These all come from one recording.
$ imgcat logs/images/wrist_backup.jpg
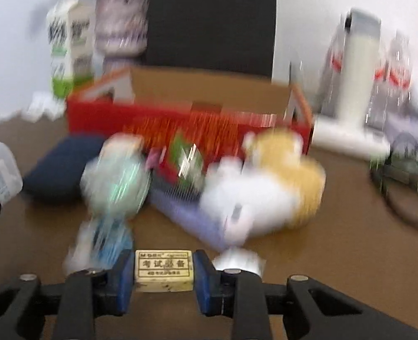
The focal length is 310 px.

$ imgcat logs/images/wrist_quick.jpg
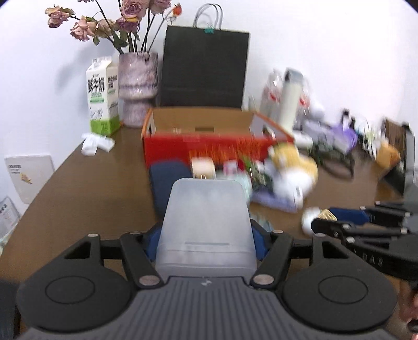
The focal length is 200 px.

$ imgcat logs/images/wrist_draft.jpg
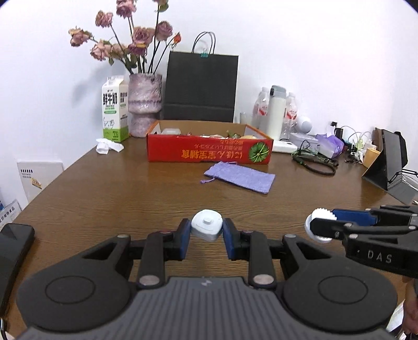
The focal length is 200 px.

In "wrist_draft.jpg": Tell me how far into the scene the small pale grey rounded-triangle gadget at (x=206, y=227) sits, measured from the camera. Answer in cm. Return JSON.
{"answer_cm": 13.7}
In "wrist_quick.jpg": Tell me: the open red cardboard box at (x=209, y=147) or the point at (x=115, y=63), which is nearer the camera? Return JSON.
{"answer": "open red cardboard box at (x=209, y=147)"}
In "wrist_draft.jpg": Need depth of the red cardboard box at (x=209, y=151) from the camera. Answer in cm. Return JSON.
{"answer_cm": 47.8}
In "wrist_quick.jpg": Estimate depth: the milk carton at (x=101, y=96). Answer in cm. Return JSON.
{"answer_cm": 45.0}
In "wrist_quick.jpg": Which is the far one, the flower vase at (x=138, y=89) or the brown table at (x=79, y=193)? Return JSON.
{"answer": "flower vase"}
